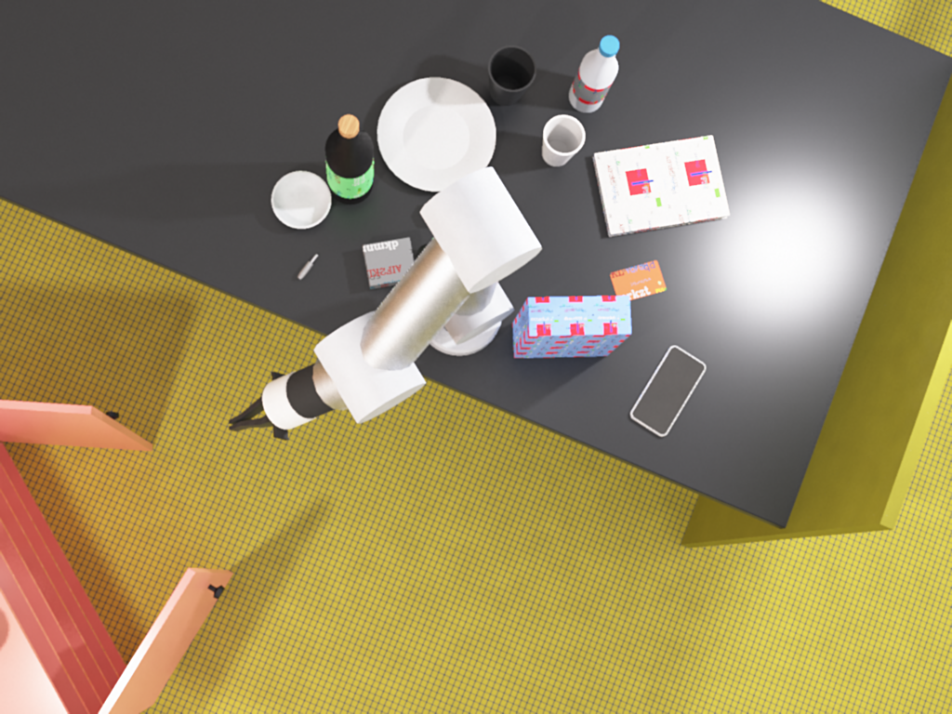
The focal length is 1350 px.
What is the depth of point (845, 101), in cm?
239.2
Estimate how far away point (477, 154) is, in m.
2.307
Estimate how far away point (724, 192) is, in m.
2.326
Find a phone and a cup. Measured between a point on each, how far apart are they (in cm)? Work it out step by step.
Phone: pixel (667, 390), depth ≈ 227.2 cm
Cup: pixel (561, 139), depth ≈ 232.4 cm
Difference in the image plane ≈ 46.5 cm
Depth difference = 232.4 − 227.2 = 5.2 cm
Straight-line distance = √(difference in the image plane² + depth difference²) = √(46.5² + 5.2²) = 46.8 cm
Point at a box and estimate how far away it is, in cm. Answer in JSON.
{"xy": [388, 261], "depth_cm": 224.9}
